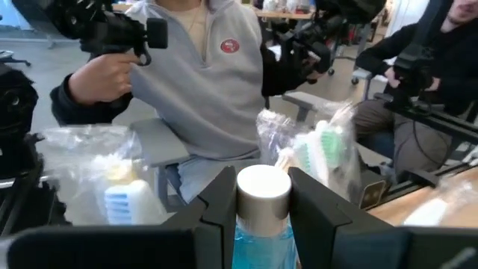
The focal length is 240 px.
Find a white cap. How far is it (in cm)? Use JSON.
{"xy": [264, 184], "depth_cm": 9.1}
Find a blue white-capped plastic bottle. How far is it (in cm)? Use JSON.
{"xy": [264, 243], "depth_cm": 9.3}
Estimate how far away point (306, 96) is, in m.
0.987
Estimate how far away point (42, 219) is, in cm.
31.1
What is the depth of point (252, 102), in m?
0.727
